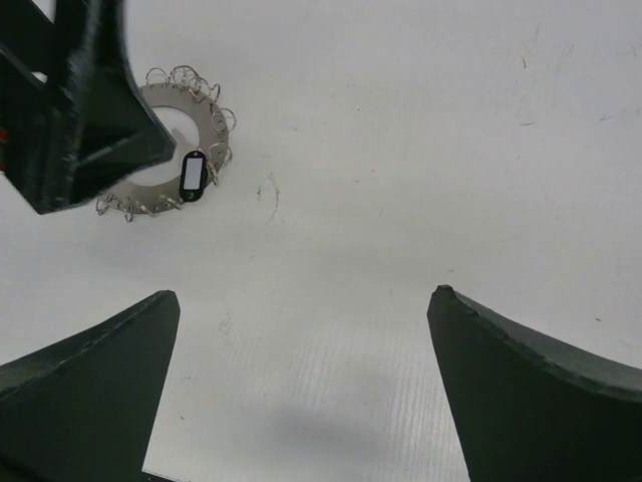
1. Depth of the point at (517, 261) from the viewer? Reply in plain English.
It's 35.2 cm away.
2. Quick one: depth of the point at (93, 416)? Reply in plain English.
That's 8.9 cm.
3. Please compute the straight-line distance between the point at (517, 261) and the point at (553, 205). Reply in plain English.
I get 6.1 cm.
4. Which of the point at (85, 430) or the point at (31, 255) is the shorter distance from the camera? Reply in plain English.
That would be the point at (85, 430).
5. Checking: how far is the point at (553, 205) from my camera right now? Reply in plain English.
Roughly 36.7 cm.
6. distance from camera to the point at (73, 138)? Reply in plain English.
Depth: 17.8 cm.
